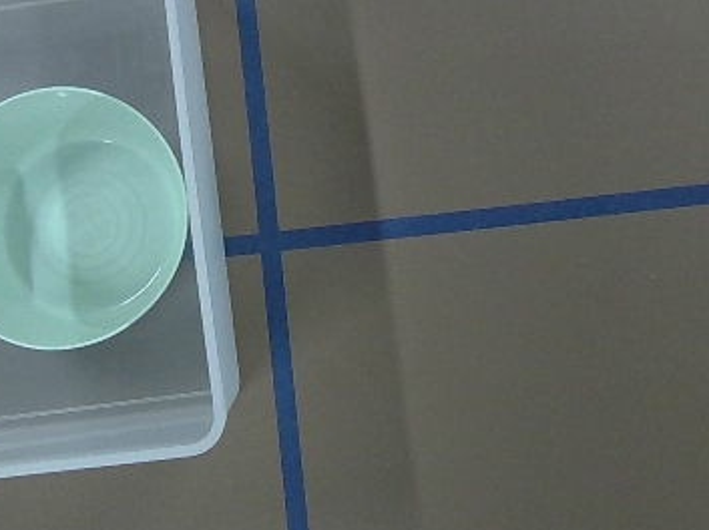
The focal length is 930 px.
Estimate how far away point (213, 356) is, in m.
0.368
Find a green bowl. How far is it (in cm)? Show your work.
Pixel: (59, 197)
Edges: (59, 87), (59, 348)
Size in pixels = 348 - 87 = 261 px
Real size ≈ 12.2 cm
Depth = focal length × real size / size in pixels = 930 × 12.2 / 261 = 43.5 cm
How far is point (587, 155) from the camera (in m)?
0.459
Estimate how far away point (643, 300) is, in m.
0.452
